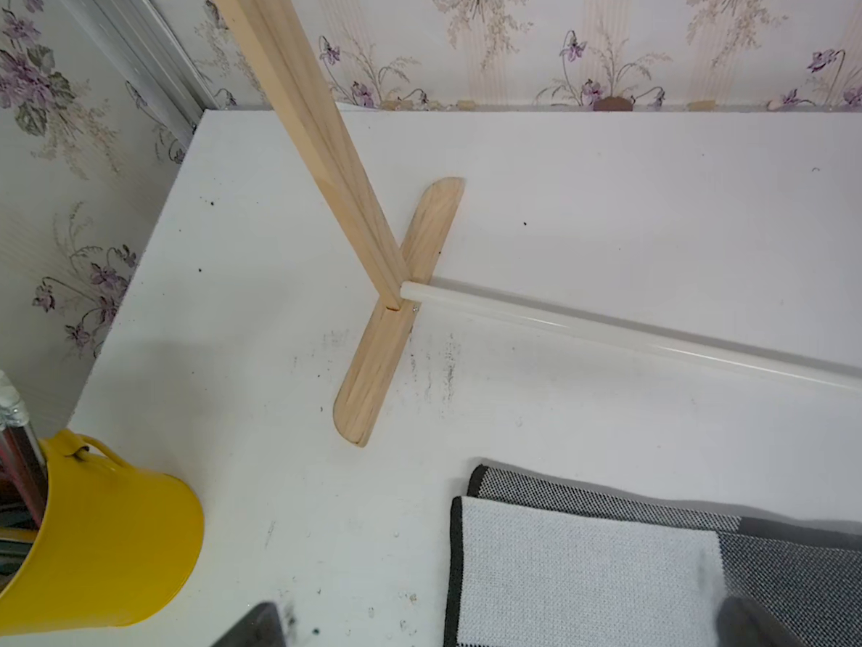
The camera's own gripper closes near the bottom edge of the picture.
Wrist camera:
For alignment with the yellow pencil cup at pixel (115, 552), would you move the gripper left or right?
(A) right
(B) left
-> (B) left
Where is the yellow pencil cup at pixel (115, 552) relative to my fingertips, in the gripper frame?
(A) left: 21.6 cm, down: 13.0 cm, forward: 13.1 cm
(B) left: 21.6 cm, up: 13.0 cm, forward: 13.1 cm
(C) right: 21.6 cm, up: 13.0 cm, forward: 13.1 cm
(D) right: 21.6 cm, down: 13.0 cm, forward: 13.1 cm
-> (A) left: 21.6 cm, down: 13.0 cm, forward: 13.1 cm
